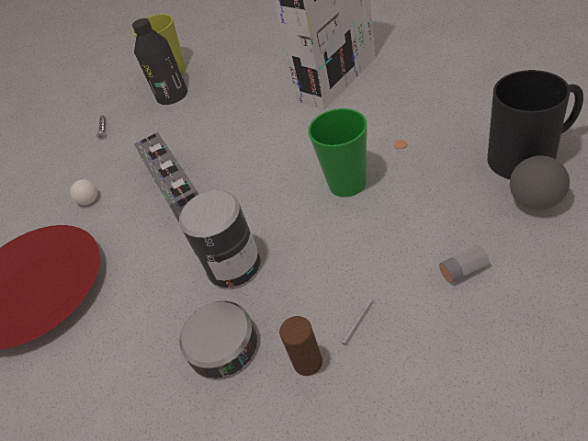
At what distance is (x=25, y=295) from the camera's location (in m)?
0.736

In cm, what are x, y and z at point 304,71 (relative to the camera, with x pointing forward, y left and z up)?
(85.1, -1.7, 24.0)

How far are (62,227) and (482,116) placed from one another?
652 mm

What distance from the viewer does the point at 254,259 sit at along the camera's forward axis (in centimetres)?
66.8

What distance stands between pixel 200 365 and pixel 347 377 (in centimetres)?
15.9

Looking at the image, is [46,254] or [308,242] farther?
[46,254]

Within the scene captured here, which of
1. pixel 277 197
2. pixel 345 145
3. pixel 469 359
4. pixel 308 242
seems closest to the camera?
pixel 469 359

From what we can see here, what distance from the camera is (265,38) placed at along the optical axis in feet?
3.574

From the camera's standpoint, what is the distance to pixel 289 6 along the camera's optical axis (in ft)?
2.538

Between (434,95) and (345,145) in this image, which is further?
(434,95)

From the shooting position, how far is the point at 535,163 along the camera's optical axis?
627 millimetres

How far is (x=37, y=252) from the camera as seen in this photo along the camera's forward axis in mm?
784

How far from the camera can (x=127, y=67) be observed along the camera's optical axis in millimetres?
1124

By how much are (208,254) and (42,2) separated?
1222 millimetres

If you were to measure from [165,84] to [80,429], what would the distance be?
60.8 cm

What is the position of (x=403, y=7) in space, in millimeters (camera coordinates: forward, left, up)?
(1058, -219, 425)

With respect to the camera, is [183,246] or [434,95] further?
[434,95]

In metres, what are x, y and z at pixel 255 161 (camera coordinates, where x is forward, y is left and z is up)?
(0.835, 0.060, 0.093)

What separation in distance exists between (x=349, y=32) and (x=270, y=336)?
52.1cm

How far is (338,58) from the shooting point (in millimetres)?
867

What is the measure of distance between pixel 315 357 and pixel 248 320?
91 mm

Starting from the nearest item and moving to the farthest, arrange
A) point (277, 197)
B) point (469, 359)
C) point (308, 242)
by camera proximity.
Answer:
point (469, 359)
point (308, 242)
point (277, 197)

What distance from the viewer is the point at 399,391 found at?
54.5cm
